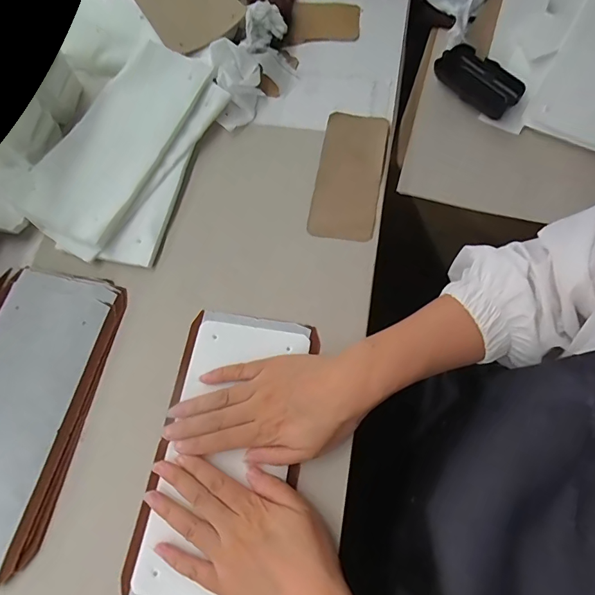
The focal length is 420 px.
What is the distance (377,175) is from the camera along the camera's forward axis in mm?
462

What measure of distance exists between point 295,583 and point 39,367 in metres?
0.298

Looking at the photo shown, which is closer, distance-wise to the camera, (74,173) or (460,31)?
(74,173)

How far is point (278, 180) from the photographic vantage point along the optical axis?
1.571 ft

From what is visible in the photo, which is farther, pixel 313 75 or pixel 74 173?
pixel 313 75

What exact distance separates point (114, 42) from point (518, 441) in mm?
612

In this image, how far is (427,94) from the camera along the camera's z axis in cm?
52.4

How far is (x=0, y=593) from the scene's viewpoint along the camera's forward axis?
0.341 metres

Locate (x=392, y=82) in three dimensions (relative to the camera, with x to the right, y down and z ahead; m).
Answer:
(0.116, -0.263, 0.511)

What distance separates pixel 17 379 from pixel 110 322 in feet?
0.309

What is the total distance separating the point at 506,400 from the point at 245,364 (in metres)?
0.219

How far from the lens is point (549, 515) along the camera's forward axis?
0.238m

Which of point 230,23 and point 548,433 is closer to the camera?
point 548,433

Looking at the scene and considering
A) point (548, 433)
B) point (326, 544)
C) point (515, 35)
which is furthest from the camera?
point (515, 35)

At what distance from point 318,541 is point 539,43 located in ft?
2.251

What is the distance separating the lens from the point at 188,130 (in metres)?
0.479

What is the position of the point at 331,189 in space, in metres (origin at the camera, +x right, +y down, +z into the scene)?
(0.037, -0.119, 0.457)

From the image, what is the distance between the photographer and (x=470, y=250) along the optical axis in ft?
1.259

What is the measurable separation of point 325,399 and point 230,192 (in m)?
0.263

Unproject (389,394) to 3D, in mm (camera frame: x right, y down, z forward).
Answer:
(76, 80, 347)

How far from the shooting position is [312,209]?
45.2 cm

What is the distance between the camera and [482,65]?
517mm

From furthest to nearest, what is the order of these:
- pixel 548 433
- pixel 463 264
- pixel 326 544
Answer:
pixel 463 264 > pixel 326 544 > pixel 548 433
